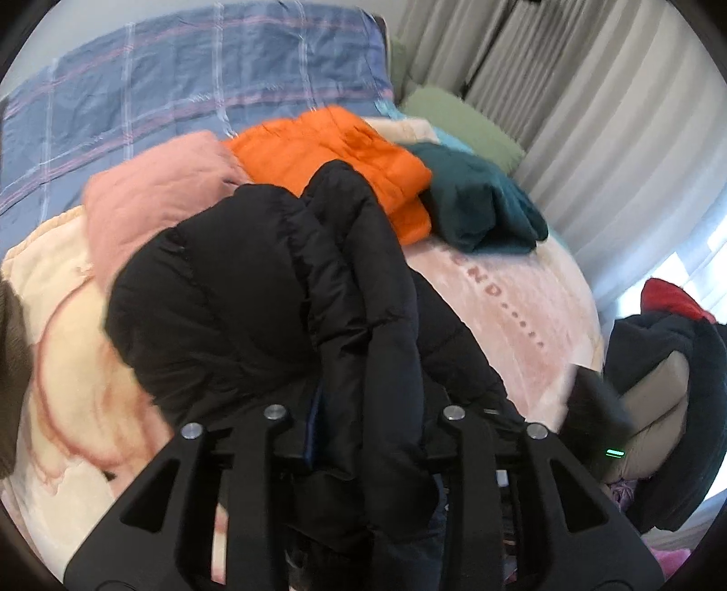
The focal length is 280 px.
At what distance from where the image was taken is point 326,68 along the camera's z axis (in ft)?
2.628

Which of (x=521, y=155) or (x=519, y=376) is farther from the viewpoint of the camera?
(x=521, y=155)

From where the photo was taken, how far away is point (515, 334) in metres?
0.371

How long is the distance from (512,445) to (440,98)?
125.1 centimetres

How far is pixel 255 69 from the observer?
2.214 feet

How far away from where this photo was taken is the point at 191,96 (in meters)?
0.591

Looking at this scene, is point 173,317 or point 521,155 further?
point 521,155

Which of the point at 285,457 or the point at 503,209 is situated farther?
the point at 503,209

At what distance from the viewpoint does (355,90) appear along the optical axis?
34.57 inches

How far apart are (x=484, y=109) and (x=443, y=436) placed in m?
1.385

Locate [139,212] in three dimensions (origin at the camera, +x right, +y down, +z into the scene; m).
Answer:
(-0.238, -0.084, 0.221)

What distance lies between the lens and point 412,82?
3.623 feet

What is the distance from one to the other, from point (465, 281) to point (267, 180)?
1.043ft

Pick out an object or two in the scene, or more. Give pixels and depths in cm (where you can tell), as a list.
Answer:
- blue checked cover [182, 82]: 55.6 cm
- black puffer jacket [255, 291]

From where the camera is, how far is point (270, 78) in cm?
71.2

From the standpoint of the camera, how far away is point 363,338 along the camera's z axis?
0.101m

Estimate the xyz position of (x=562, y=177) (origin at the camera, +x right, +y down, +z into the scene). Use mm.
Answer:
(811, -467, 875)

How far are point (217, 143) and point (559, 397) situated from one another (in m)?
0.623
